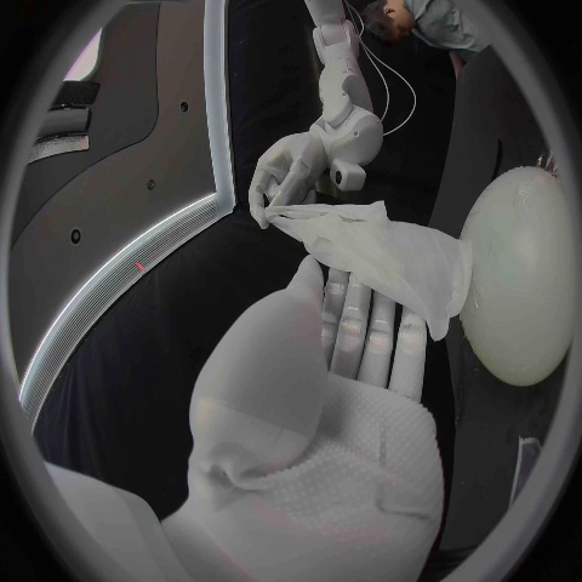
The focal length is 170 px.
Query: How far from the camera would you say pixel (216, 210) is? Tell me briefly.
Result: The distance between the lens and pixel (216, 210) is 1.369 meters.
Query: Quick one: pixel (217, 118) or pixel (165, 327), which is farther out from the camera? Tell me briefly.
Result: Between pixel (165, 327) and pixel (217, 118), the greater distance from the camera belongs to pixel (217, 118).
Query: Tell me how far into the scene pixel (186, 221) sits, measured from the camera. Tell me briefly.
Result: The distance from the camera to pixel (186, 221) is 1.164 meters.
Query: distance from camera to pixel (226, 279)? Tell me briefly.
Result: Along the camera's viewing axis, pixel (226, 279) is 0.912 meters out.
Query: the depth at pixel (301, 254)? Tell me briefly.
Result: In this image, the depth of pixel (301, 254) is roughly 1.034 meters.
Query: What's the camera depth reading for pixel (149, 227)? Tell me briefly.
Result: Along the camera's viewing axis, pixel (149, 227) is 0.918 meters out.
